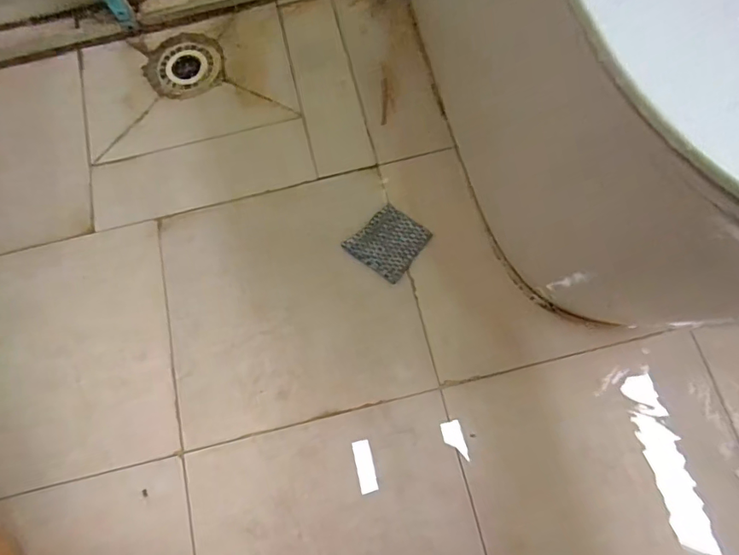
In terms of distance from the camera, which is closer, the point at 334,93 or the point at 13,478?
the point at 13,478

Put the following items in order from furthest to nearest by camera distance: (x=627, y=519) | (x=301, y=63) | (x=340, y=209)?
(x=301, y=63), (x=340, y=209), (x=627, y=519)

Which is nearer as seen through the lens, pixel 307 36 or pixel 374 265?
pixel 374 265

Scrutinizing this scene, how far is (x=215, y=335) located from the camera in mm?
613

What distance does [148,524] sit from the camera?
55.1 centimetres

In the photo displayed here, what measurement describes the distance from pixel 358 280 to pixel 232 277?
16.1 cm

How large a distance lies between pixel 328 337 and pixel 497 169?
288 millimetres

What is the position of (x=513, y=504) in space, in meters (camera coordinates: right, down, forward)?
(0.158, 0.249, 0.549)

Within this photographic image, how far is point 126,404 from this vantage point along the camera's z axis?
0.590 meters

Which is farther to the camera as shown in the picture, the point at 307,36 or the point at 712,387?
the point at 307,36

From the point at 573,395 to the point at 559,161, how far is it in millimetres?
256

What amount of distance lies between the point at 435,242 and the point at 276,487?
0.344 m

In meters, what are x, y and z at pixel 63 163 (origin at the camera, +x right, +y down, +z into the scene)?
(-0.425, -0.158, 0.696)

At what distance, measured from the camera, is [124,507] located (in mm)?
554

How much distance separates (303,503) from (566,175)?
1.467ft

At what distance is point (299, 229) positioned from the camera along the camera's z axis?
0.646 metres

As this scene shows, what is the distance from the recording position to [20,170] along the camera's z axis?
0.691m

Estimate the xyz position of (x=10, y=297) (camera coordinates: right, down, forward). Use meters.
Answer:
(-0.460, 0.026, 0.641)

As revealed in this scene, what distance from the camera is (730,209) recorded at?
21.2 centimetres

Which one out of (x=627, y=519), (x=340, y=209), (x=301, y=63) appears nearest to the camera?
(x=627, y=519)

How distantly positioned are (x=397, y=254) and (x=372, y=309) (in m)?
0.080

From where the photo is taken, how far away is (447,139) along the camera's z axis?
68.1cm

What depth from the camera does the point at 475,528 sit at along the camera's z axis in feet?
1.767
